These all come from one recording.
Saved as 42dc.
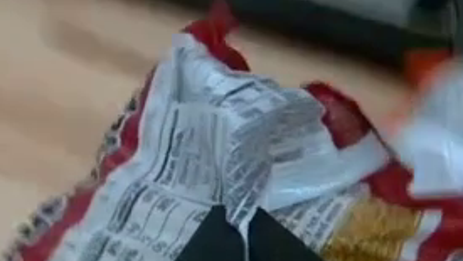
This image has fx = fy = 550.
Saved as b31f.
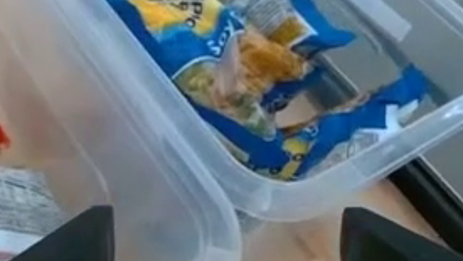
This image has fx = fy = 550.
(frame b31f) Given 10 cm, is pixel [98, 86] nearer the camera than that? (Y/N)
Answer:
N
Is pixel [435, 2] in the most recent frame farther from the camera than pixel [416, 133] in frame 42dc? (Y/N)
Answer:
Y
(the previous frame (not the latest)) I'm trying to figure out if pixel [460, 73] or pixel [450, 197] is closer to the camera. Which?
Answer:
pixel [450, 197]
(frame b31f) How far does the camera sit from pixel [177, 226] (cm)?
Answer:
roughly 18.6 cm
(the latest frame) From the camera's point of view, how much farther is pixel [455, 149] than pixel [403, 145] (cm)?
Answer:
roughly 156.1 cm
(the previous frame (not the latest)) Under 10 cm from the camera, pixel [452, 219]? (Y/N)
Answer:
N
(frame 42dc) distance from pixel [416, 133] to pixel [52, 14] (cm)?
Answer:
roughly 18.9 cm
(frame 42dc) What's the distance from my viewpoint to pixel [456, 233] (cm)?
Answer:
roughly 18.3 cm
